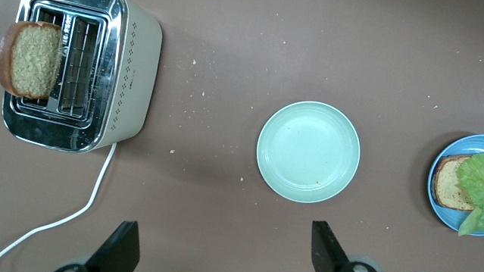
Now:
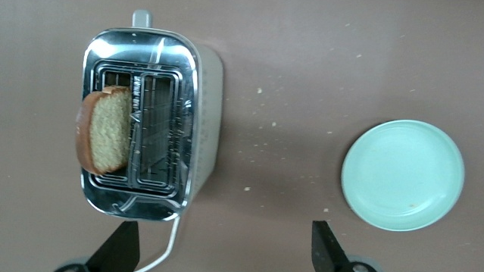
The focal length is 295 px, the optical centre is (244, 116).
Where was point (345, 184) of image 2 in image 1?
[260, 156]
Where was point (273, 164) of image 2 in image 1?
[199, 131]
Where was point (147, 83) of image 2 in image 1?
[79, 26]
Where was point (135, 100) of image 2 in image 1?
[65, 37]
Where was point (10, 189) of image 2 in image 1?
out of view
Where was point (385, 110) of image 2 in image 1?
[302, 94]
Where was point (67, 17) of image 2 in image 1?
out of view
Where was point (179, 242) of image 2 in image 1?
[101, 198]
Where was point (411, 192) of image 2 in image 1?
[317, 170]
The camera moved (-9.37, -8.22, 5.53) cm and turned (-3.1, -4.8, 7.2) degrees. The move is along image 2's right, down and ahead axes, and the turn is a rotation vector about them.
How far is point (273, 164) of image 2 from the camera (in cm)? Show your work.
Match in image 1: (199, 131)
Lens distortion: small
With the camera's turn undone = (199, 131) rotated by (3.1, 4.8, -7.2) degrees = (225, 119)
Shift in x = 225 - 273 = -48 px
Pixels from centre = 225 - 244 = -19 px
Depth = (focal length · move right - pixels from centre · move ahead) / shift = (295 · (-9.37) - (-19) · 5.53) / (-48) = (-2764.15 - (-105.07)) / (-48) = -2659.08 / (-48) = 55.4 cm
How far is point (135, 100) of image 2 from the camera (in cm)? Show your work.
Match in image 1: (65, 37)
Lens distortion: small
With the camera's turn undone = (65, 37) rotated by (3.1, 4.8, -7.2) degrees = (86, 45)
Shift in y = 45 - 100 = -55 px
Pixels from centre = 45 - 116 = -71 px
Depth = (focal length · move down - pixels from centre · move ahead) / shift = (295 · (-8.22) - (-71) · 5.53) / (-55) = (-2424.9 - (-392.63)) / (-55) = -2032.27 / (-55) = 37.0 cm
